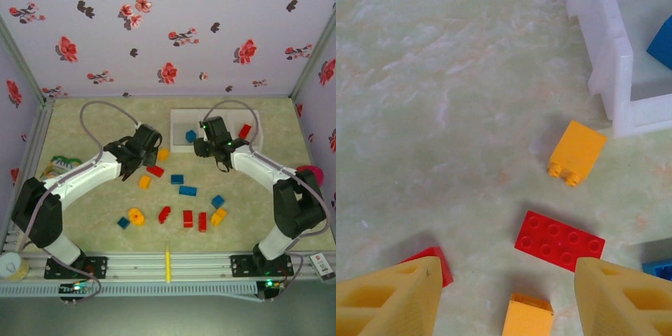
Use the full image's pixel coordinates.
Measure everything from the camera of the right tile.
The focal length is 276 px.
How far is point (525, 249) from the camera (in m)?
0.212
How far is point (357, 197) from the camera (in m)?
0.254
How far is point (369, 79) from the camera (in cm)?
28.4
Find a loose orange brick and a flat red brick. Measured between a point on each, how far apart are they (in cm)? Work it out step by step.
Loose orange brick: at (527, 317), depth: about 18.9 cm
Flat red brick: at (560, 240), depth: about 21.1 cm
Difference in the image plane: about 5.5 cm
Depth difference = 21.1 - 18.9 = 2.2 cm
Distance = sqrt(difference in the image plane^2 + depth difference^2) = sqrt(5.5^2 + 2.2^2) = 5.9 cm
